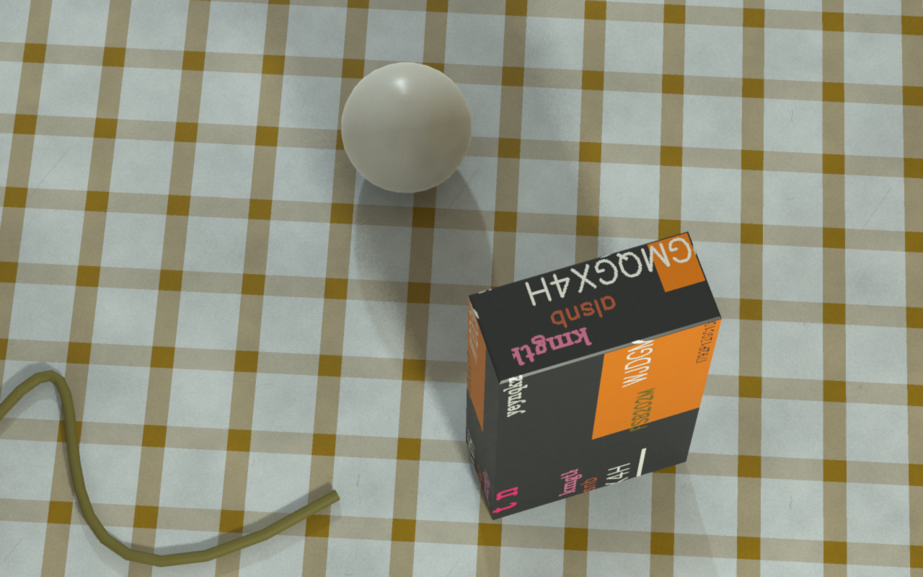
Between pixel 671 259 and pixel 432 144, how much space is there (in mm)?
176

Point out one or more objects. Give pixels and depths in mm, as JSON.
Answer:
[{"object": "ball", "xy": [406, 128], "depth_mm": 1112}]

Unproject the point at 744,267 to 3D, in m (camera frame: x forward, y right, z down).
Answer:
(1.146, 0.124, -0.009)

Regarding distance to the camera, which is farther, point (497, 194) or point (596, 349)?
point (497, 194)

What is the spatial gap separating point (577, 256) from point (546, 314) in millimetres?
186

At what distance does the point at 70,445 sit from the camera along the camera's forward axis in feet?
3.631

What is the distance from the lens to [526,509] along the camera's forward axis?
1.100 m

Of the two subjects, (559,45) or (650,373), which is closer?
(650,373)

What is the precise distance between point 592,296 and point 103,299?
0.266 metres

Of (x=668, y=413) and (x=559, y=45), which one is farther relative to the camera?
(x=559, y=45)

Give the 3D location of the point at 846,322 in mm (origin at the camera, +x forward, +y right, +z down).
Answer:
(1136, 166, 14)

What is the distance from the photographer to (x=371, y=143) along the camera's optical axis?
1.117 metres

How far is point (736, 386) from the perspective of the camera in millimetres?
1124

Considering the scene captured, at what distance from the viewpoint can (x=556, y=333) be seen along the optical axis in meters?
0.962

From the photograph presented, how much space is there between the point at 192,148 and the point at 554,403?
25.7cm

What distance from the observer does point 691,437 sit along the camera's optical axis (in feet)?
3.549

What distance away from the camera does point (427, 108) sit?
3.656 feet

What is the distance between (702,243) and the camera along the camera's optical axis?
1.150 metres
